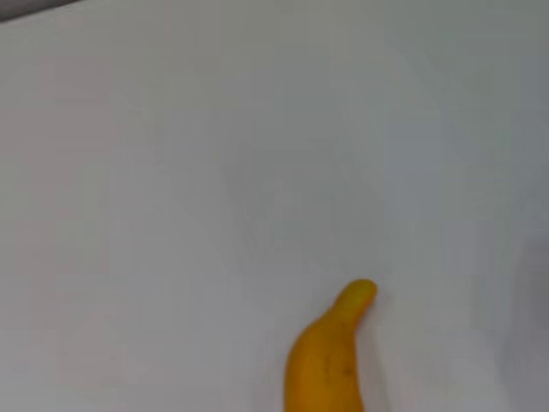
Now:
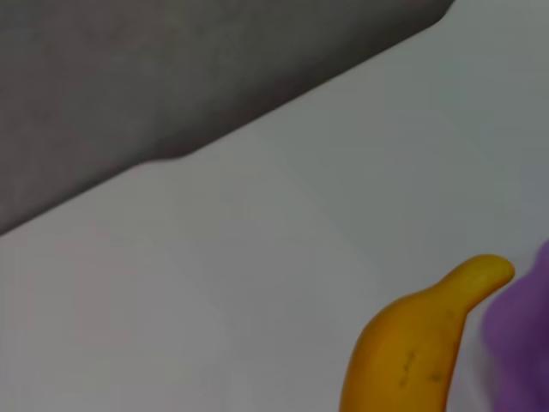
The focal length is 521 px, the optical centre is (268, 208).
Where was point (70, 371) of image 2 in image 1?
[91, 169]
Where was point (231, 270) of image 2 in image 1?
[291, 103]
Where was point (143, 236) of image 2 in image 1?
[195, 48]
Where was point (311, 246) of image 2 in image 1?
[392, 95]
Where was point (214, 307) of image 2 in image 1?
[265, 138]
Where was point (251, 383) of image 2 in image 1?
[294, 222]
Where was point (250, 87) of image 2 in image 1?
out of view
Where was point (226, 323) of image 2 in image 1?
[276, 156]
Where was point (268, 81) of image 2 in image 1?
out of view
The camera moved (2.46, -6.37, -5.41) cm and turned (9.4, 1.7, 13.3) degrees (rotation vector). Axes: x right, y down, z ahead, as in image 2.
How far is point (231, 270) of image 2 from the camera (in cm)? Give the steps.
Match in image 1: (291, 103)
Lens distortion: small
Corrected for the turn = (291, 103) rotated by (-9.4, -1.7, -13.3) degrees = (261, 188)
Parallax in y = 188 - 270 = -82 px
Pixels from centre = 188 - 208 = -20 px
Depth = (focal length · move down - pixels from centre · move ahead) / parallax = (521 · (-6.37) - (-20) · (-5.41)) / (-82) = (-3318.77 - 108.2) / (-82) = -3426.97 / (-82) = 41.8 cm
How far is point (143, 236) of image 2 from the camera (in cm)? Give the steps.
Match in image 1: (195, 48)
Lens distortion: small
Corrected for the turn = (195, 48) rotated by (-9.4, -1.7, -13.3) degrees = (158, 158)
Parallax in y = 158 - 236 = -78 px
Pixels from centre = 158 - 208 = -50 px
Depth = (focal length · move down - pixels from centre · move ahead) / parallax = (521 · (-6.37) - (-50) · (-5.41)) / (-78) = (-3318.77 - 270.5) / (-78) = -3589.27 / (-78) = 46.0 cm
